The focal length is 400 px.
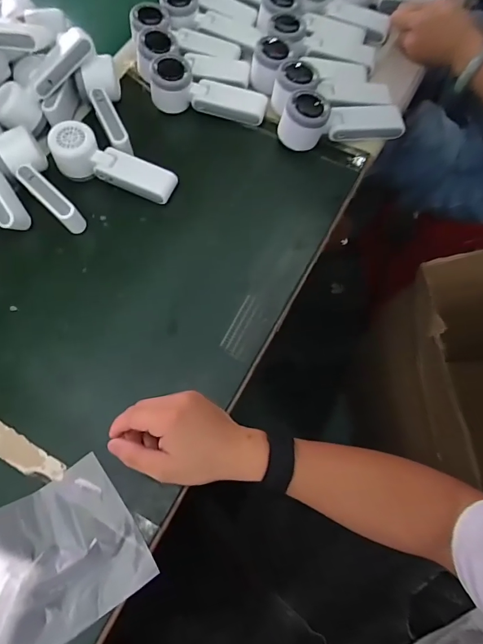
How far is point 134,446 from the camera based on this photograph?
0.357 meters

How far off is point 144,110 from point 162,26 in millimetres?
118

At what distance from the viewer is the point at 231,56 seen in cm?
60.5

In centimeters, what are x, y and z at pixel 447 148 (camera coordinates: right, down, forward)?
(33.5, -28.2, 65.6)

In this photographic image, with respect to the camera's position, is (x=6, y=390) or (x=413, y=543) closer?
(x=413, y=543)

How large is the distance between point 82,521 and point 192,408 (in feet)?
0.508

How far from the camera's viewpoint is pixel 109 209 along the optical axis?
20.70 inches

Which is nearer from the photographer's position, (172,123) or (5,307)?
(5,307)

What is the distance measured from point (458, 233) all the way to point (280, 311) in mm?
580

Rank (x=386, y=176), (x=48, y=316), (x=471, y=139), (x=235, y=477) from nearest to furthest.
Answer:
(x=235, y=477) < (x=48, y=316) < (x=471, y=139) < (x=386, y=176)

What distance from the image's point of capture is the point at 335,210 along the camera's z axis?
20.53 inches

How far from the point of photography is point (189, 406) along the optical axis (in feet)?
1.170

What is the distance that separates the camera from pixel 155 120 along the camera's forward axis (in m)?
0.609

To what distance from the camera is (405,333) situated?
0.699 meters

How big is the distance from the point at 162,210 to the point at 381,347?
20.69 inches

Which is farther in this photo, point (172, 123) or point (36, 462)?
point (172, 123)

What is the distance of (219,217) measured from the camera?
19.84 inches

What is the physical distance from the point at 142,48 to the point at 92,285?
359 millimetres

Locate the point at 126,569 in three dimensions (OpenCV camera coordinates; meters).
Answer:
(-0.105, 0.225, 0.356)

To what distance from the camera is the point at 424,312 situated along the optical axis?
2.065 feet

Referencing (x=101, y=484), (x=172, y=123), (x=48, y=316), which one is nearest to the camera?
(x=101, y=484)

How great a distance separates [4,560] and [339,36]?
76.2 centimetres

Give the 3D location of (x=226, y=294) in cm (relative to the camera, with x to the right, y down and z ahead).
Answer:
(-1.8, -3.2, 47.4)
